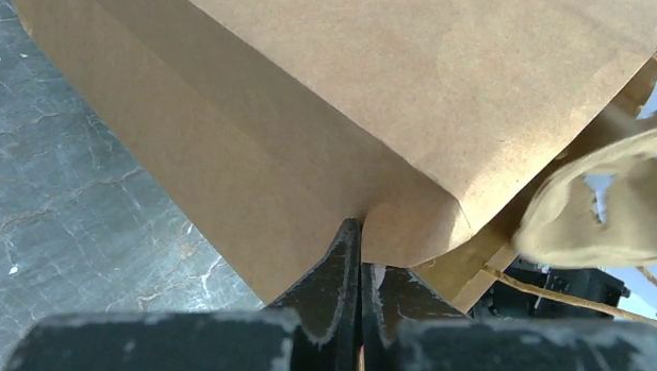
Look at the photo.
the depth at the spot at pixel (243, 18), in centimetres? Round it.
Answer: 13 centimetres
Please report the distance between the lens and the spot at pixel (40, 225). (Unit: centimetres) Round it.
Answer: 31 centimetres
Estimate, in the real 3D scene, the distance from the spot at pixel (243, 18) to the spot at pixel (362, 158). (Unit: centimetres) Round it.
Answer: 5 centimetres
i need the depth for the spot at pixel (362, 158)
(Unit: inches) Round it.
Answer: 4 inches
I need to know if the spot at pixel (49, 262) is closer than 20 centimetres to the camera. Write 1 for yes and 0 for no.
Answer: 0
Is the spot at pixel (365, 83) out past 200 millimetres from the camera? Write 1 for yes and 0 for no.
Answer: 0
